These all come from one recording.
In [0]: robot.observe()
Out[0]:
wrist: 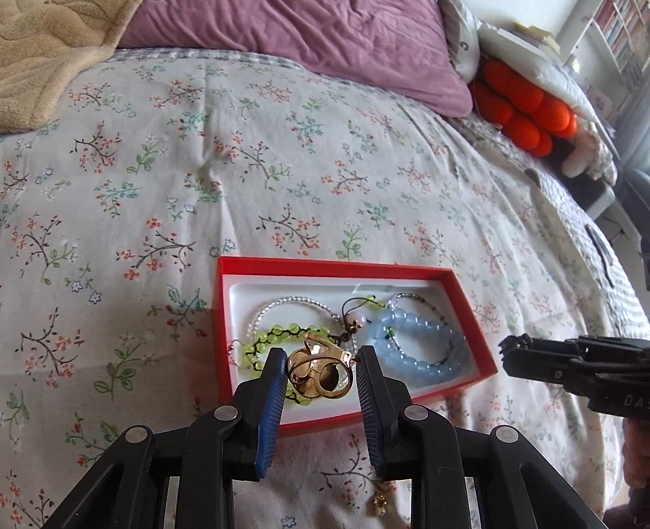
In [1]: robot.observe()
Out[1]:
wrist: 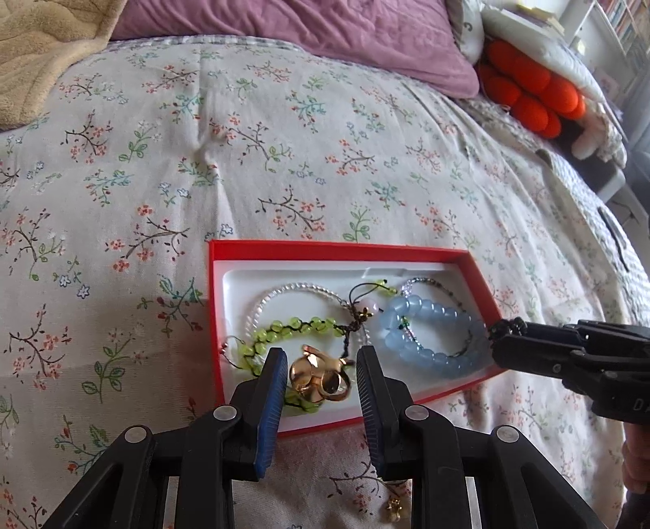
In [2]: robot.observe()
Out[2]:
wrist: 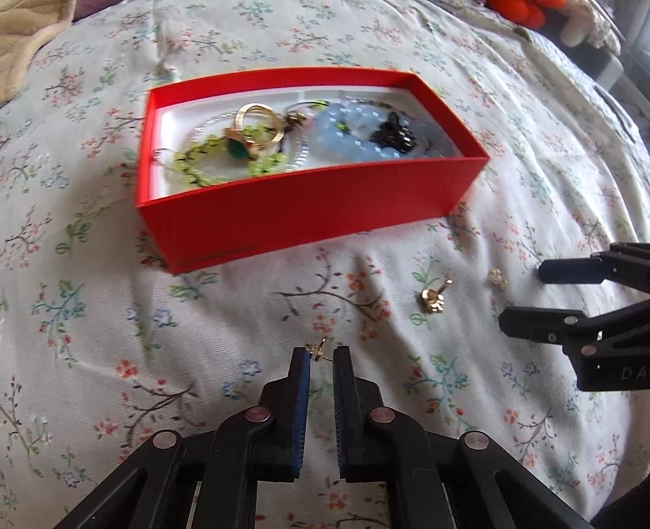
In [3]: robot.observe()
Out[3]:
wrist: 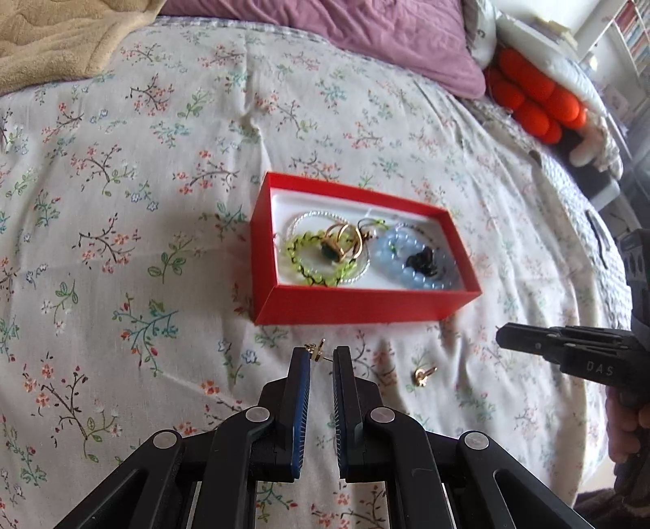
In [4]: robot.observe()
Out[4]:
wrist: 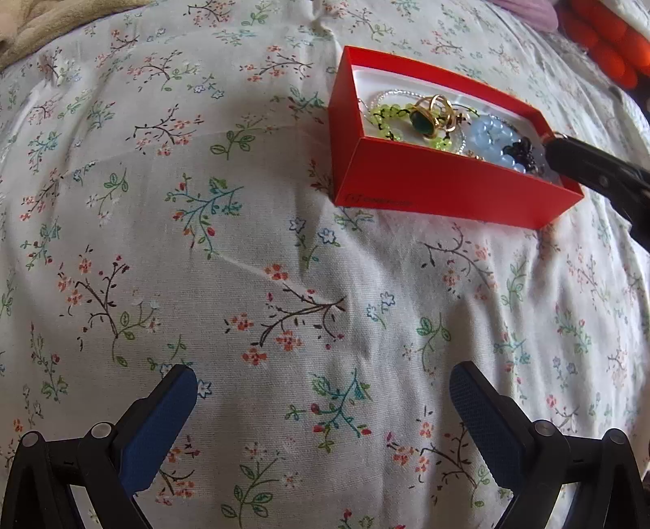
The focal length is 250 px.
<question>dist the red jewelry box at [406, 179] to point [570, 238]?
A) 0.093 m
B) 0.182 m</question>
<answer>B) 0.182 m</answer>
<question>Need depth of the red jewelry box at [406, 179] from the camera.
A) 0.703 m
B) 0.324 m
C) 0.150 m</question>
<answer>C) 0.150 m</answer>
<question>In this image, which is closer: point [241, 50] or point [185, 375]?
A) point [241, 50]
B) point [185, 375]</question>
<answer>B) point [185, 375]</answer>
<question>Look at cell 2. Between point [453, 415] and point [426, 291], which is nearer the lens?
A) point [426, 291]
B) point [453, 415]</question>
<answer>B) point [453, 415]</answer>
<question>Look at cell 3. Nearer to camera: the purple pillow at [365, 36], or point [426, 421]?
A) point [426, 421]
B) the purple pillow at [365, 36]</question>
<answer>A) point [426, 421]</answer>
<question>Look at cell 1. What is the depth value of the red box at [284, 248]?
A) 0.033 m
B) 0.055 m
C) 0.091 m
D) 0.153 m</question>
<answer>D) 0.153 m</answer>
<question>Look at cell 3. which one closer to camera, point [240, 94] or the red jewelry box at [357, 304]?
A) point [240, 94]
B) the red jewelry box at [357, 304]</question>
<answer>B) the red jewelry box at [357, 304]</answer>
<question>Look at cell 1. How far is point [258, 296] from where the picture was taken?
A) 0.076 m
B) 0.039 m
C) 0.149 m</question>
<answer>C) 0.149 m</answer>
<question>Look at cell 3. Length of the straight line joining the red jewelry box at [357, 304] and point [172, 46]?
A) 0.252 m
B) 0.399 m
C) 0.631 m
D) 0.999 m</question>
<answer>B) 0.399 m</answer>
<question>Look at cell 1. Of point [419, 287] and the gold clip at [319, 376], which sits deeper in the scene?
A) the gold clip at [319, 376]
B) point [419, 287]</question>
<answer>B) point [419, 287]</answer>
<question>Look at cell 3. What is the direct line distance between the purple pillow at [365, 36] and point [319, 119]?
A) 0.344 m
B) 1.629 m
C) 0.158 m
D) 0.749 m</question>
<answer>A) 0.344 m</answer>
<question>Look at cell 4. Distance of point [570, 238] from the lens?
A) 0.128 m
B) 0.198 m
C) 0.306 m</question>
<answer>B) 0.198 m</answer>
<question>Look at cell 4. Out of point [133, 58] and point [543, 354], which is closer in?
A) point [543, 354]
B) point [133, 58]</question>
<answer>A) point [543, 354]</answer>
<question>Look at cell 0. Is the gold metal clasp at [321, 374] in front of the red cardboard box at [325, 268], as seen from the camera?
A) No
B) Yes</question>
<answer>B) Yes</answer>
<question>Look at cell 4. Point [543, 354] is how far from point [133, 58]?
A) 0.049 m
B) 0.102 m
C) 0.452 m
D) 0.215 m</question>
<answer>C) 0.452 m</answer>
